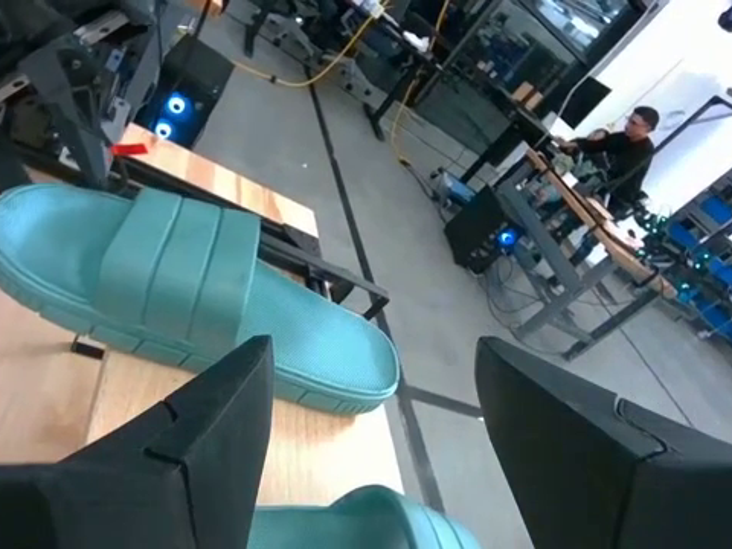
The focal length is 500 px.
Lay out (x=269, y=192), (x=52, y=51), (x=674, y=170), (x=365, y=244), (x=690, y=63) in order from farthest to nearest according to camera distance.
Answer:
(x=690, y=63)
(x=674, y=170)
(x=365, y=244)
(x=269, y=192)
(x=52, y=51)

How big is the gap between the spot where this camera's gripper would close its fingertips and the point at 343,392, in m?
0.209

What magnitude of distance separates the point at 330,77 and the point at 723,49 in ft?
10.896

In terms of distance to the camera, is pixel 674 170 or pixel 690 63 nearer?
pixel 674 170

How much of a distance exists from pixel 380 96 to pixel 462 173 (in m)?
1.042

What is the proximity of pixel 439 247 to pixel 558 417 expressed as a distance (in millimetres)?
3433

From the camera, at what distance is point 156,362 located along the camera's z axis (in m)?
0.262

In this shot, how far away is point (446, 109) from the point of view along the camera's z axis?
15.416ft

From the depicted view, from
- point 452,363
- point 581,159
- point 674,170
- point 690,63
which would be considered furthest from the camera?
point 690,63

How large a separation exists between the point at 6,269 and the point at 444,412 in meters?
2.100

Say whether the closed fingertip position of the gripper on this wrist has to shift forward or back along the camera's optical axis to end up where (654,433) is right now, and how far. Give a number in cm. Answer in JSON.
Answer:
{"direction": "back", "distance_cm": 4.1}

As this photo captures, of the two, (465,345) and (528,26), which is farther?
(528,26)

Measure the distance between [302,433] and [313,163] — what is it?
295.3 cm

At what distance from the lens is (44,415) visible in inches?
13.74

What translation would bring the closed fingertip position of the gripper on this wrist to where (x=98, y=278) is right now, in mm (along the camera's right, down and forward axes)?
(-132, -16, 119)

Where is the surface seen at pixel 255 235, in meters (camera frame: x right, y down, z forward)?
(-0.064, -0.022, 0.283)

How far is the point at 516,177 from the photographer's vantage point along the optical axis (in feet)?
11.905

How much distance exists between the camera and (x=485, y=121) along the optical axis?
4.676 m

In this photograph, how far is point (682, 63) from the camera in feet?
14.438

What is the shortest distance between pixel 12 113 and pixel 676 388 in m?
4.740

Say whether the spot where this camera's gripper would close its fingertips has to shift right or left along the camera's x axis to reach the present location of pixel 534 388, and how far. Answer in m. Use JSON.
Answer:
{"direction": "right", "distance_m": 0.024}

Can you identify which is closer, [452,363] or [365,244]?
[452,363]

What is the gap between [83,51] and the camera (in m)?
0.275

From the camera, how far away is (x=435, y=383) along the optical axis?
2286mm

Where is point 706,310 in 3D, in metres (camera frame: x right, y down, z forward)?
(3.608, 0.379, 5.418)

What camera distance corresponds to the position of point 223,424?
0.220ft

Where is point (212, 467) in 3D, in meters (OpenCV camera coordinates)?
(-0.020, 0.025, 0.064)
